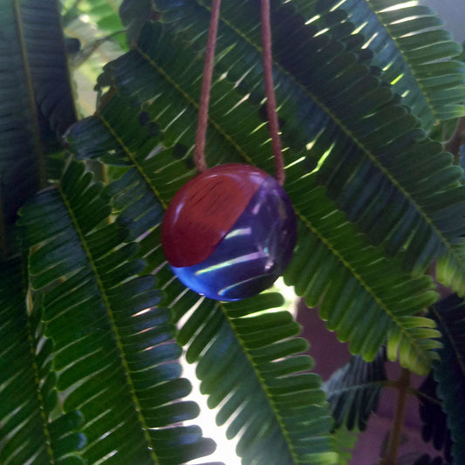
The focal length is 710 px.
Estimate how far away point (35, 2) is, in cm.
20.2
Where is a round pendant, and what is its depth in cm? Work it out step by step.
Position in the image: (229, 232)
Edges: (186, 284), (273, 178)
Apparent size = sqrt((273 - 186)**2 + (284 - 178)**2) = 137 px
True size ~ 3.0 cm
Depth = focal length * true size / apparent size = 710 * 3.0 / 137 = 15.5 cm
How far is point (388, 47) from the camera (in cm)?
21.0
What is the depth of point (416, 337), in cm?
18.2
